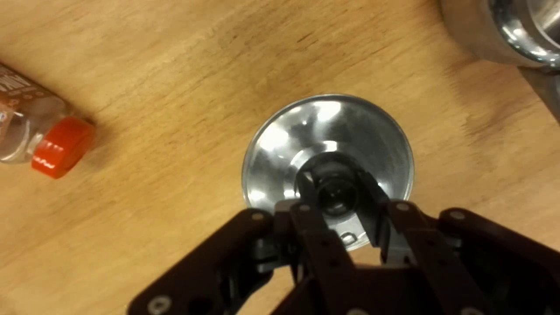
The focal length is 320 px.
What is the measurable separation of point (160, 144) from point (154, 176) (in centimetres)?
2.9

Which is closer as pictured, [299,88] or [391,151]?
[391,151]

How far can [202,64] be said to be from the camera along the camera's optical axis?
8.89 inches

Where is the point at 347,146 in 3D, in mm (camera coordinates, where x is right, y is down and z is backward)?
(36, -7, -174)

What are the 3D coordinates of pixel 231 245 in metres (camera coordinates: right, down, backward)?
(-0.016, 0.027, -0.101)

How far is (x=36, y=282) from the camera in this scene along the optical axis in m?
0.29

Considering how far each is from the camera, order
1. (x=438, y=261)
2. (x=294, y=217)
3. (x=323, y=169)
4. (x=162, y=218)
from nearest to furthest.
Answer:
1. (x=438, y=261)
2. (x=294, y=217)
3. (x=323, y=169)
4. (x=162, y=218)

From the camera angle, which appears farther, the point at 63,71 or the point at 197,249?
the point at 63,71

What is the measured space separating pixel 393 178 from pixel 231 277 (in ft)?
0.39

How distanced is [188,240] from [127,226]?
0.173ft

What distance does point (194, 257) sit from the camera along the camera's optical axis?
9.6cm

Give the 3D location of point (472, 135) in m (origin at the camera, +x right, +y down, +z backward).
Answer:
(0.153, -0.019, -0.258)

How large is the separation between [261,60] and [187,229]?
156 mm

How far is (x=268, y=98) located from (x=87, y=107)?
131mm

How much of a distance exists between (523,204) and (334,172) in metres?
0.23

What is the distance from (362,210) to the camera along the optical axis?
164 mm

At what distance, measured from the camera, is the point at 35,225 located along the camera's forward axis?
0.27 m

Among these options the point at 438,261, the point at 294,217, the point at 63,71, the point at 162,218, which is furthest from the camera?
the point at 162,218

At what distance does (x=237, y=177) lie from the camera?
262 mm

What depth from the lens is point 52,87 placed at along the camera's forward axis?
0.23 m

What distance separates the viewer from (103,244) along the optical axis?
27.9 centimetres

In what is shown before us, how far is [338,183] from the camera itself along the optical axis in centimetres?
15.9

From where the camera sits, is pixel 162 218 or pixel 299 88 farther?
pixel 162 218
